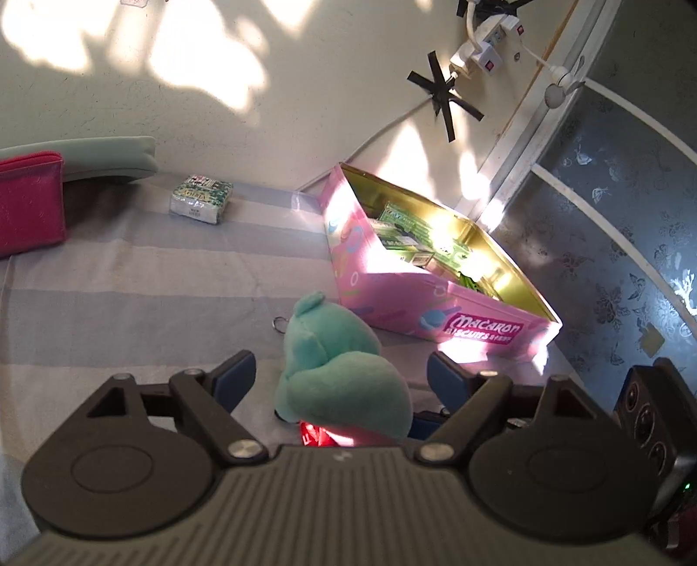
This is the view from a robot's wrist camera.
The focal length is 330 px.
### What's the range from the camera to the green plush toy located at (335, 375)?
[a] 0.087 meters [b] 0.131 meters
b

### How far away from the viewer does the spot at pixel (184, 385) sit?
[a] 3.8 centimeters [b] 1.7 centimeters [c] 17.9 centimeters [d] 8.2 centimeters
d

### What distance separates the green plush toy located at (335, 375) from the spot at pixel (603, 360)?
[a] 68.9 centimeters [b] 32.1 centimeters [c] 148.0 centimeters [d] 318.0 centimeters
a

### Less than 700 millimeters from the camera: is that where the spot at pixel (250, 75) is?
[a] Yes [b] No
a

